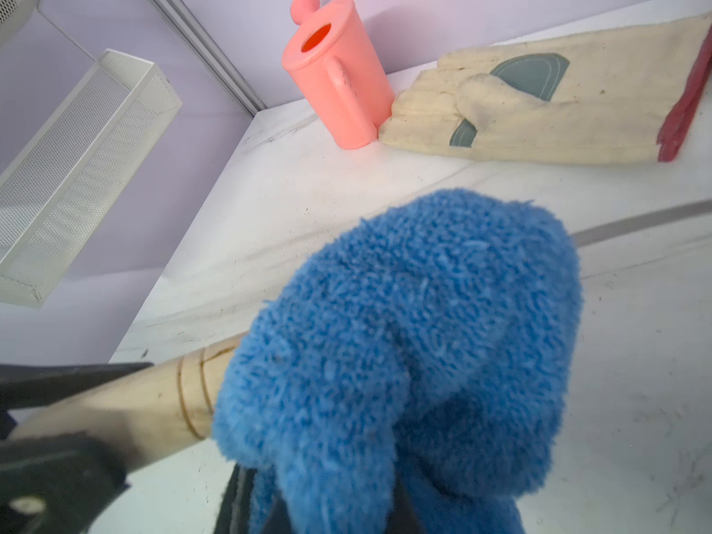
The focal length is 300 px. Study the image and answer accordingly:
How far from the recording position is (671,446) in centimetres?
15.6

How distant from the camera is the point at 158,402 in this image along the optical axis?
0.07 m

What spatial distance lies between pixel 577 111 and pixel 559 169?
0.04 meters

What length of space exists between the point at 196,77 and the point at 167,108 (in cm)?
19.3

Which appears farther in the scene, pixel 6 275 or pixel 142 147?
pixel 142 147

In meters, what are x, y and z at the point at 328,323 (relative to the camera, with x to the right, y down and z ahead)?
(-0.005, 0.010, 0.057)

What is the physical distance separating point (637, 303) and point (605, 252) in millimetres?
34

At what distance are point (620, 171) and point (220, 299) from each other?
0.42 metres

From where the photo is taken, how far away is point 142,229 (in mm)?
529

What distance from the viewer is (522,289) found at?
0.06m

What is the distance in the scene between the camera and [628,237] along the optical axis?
7.90 inches

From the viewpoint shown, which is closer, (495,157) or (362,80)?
(495,157)

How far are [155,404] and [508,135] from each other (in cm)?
29.2

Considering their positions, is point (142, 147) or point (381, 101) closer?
point (381, 101)

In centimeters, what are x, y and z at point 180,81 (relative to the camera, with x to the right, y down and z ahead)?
(-33.2, -32.6, 53.5)

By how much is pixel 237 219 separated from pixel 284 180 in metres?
0.10

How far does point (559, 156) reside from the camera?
23.7 centimetres

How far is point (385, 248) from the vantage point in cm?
6.2

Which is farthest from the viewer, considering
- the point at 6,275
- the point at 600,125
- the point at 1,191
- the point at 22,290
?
the point at 1,191

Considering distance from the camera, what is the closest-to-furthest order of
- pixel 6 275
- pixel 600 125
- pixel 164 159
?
pixel 600 125 → pixel 6 275 → pixel 164 159

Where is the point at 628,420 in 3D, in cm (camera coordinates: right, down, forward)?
(14.1, 7.4, 16.6)

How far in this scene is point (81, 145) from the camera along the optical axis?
416mm

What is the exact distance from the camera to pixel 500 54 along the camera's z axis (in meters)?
0.31
